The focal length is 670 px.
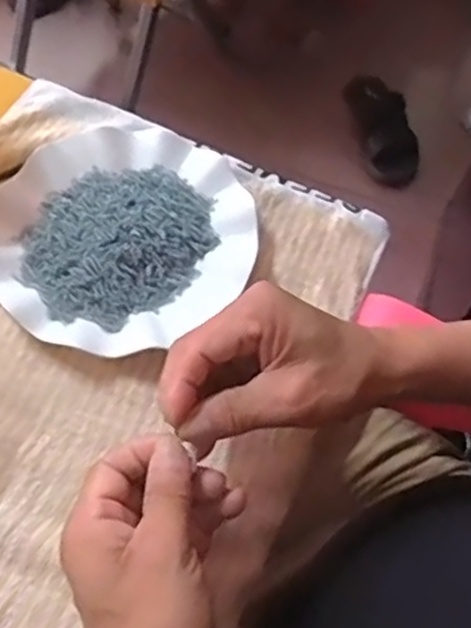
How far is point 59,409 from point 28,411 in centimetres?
1.9

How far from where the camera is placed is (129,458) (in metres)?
0.358

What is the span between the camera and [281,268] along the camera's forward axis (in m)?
0.494

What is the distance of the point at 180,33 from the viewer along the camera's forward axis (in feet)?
4.073

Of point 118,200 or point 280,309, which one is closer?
point 280,309

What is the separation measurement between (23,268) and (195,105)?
0.931 meters

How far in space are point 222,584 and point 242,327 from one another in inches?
5.59

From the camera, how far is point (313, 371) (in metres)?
0.344

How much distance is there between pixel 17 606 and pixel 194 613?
0.129 meters

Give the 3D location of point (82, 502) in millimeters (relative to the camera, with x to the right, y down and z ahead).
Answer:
(-73, 88, 337)

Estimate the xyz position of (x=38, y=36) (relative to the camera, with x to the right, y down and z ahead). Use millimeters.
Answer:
(-411, -586, 1364)

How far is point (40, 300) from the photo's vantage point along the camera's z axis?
44.5 centimetres

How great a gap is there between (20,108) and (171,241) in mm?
186

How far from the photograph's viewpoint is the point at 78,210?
473 mm

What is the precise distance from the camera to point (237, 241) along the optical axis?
1.569ft

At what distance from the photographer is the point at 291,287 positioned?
19.18 inches

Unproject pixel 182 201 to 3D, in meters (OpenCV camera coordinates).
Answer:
(-0.038, -0.084, 0.484)

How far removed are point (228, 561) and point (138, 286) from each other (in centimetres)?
17.9

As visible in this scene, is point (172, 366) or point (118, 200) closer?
point (172, 366)

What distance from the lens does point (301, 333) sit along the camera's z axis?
346 millimetres
